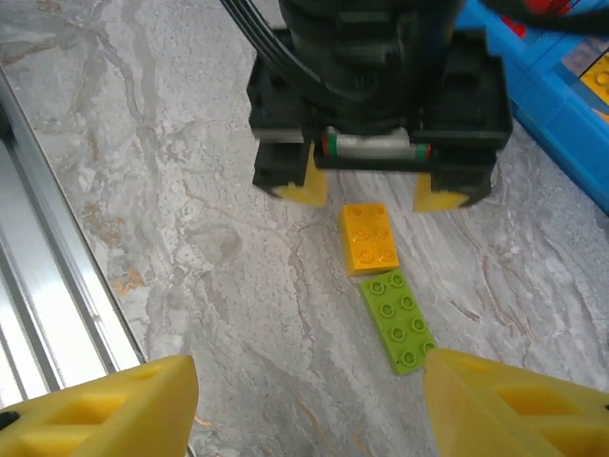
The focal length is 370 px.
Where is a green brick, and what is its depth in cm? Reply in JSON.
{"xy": [406, 338], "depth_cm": 24.0}
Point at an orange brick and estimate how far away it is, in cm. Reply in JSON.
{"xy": [371, 252], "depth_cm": 24.8}
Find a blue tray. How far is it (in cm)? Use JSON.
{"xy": [561, 113], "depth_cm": 29.6}
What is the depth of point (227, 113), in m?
0.302
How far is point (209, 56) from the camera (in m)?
0.324
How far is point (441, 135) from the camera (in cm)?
13.2
